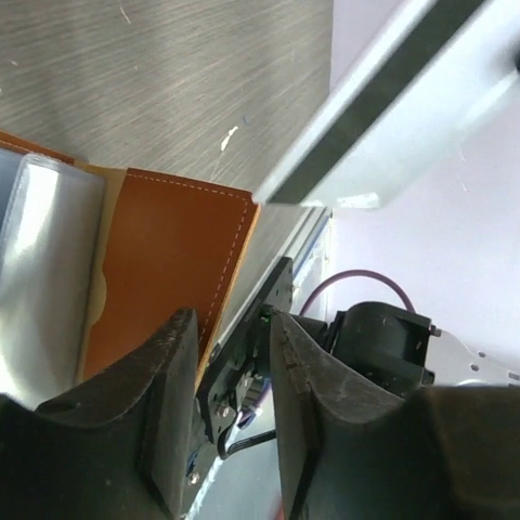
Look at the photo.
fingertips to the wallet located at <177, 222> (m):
0.038
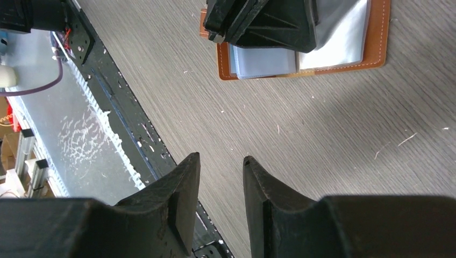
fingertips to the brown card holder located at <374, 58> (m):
0.157
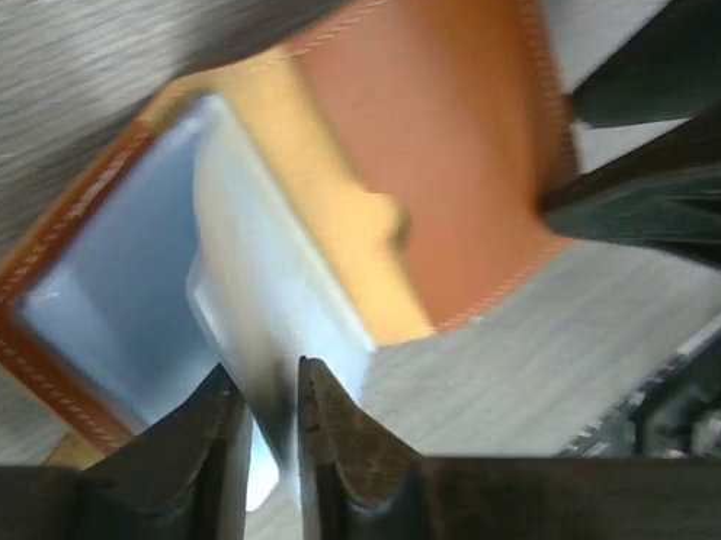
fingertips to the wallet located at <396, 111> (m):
0.067
